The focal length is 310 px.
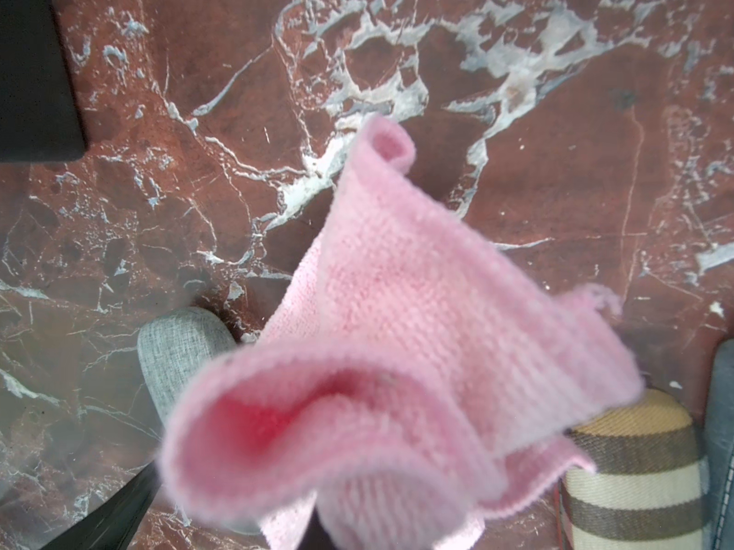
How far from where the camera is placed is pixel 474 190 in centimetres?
15.5

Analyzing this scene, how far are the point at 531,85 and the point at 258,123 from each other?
0.449ft

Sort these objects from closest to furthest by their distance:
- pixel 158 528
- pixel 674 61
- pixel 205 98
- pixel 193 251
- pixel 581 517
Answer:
pixel 674 61, pixel 581 517, pixel 205 98, pixel 193 251, pixel 158 528

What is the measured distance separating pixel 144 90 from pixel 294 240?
0.121m

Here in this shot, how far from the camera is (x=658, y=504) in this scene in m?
0.141

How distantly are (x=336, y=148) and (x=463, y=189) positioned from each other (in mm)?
69

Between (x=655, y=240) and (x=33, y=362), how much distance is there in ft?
1.525

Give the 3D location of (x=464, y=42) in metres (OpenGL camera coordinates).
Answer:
(0.044, 0.098, -0.139)

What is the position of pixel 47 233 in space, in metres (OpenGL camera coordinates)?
(-0.243, 0.029, -0.229)

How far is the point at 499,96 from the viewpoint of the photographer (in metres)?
0.142

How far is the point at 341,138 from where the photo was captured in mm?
162

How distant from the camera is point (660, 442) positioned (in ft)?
0.447

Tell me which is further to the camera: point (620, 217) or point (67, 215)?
point (67, 215)

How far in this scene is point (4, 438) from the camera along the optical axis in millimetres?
323

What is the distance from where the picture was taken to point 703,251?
0.465 ft

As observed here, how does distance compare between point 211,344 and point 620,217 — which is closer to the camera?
point 620,217

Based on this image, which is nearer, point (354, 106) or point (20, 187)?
point (354, 106)

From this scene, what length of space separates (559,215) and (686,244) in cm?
5.4

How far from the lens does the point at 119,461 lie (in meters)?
0.286

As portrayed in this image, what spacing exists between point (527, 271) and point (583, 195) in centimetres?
4.1

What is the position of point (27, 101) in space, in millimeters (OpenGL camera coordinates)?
(-189, 90, -166)

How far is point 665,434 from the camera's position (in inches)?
5.35

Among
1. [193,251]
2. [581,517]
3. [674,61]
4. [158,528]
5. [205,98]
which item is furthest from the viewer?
[158,528]
